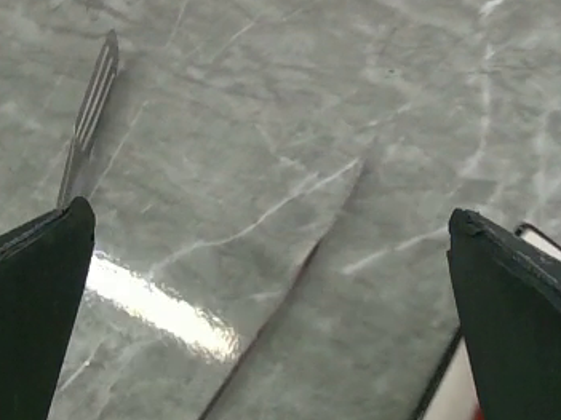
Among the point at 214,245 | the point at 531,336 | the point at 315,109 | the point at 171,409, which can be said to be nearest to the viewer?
the point at 531,336

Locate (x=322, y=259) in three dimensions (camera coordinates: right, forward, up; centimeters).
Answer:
(2.0, 29.8, -2.3)

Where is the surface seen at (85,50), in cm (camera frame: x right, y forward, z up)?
(-9.9, 31.2, 8.1)

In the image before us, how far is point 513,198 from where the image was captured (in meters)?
0.321

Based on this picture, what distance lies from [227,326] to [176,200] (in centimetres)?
6.3

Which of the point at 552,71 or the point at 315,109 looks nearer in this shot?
the point at 315,109

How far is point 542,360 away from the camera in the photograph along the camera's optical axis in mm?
95

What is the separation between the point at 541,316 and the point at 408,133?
0.776ft

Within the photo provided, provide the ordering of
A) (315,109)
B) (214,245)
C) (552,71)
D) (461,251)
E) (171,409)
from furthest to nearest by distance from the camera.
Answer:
(552,71)
(315,109)
(214,245)
(171,409)
(461,251)

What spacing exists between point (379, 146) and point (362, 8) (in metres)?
0.083

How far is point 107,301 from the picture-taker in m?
0.280

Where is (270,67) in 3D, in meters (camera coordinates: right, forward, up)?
(-0.005, 0.324, 0.075)

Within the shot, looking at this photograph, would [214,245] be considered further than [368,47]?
No

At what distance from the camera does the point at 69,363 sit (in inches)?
10.67

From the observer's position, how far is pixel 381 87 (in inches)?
12.95

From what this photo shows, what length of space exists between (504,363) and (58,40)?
275 mm

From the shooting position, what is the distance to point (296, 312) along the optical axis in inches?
11.41

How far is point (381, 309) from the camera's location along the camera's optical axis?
29.6 centimetres

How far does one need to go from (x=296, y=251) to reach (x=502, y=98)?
14.6 centimetres

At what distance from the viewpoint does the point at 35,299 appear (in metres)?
0.122

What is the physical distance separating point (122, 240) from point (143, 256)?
12 mm

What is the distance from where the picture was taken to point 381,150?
1.045ft

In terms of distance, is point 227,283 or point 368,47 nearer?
point 227,283
